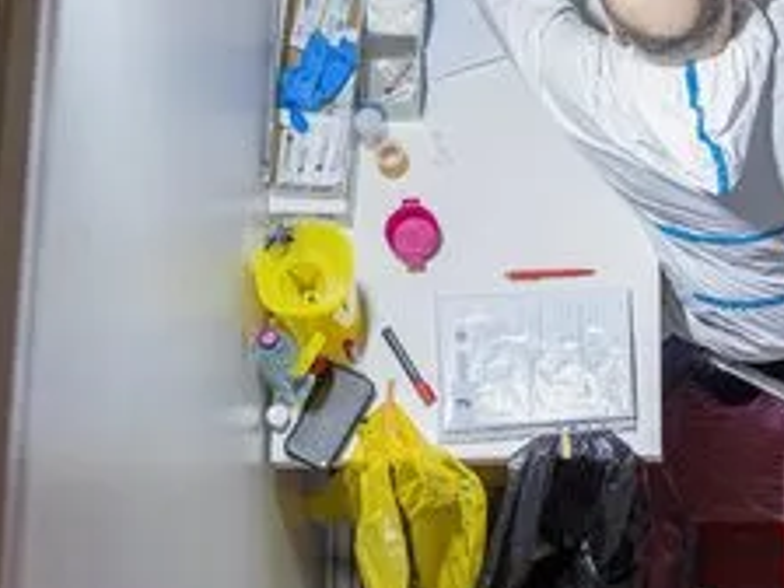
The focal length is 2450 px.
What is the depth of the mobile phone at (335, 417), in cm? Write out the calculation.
Edge pixels: (355, 368), (303, 466)
Physical span across the line of sight ≈ 13.8 cm
Apparent span = √((355 - 303)² + (466 - 368)²) = 111 px
Depth = focal length · physical span / apparent span = 2450 · 13.8 / 111 = 304.6 cm
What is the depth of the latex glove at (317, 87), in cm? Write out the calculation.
Edge pixels: (354, 41), (286, 126)
Physical span across the line of sight ≈ 14.3 cm
Apparent span = √((354 - 286)² + (126 - 41)²) = 109 px
Depth = focal length · physical span / apparent span = 2450 · 14.3 / 109 = 321.4 cm
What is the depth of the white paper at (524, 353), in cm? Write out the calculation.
Edge pixels: (438, 363), (636, 363)
Physical span across the line of sight ≈ 24.6 cm
Apparent span = 636 - 438 = 198 px
Depth = focal length · physical span / apparent span = 2450 · 24.6 / 198 = 304.4 cm
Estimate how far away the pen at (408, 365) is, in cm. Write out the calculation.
Edge pixels: (381, 327), (434, 406)
Physical span across the line of sight ≈ 11.8 cm
Apparent span = √((434 - 381)² + (406 - 327)²) = 95 px
Depth = focal length · physical span / apparent span = 2450 · 11.8 / 95 = 304.3 cm
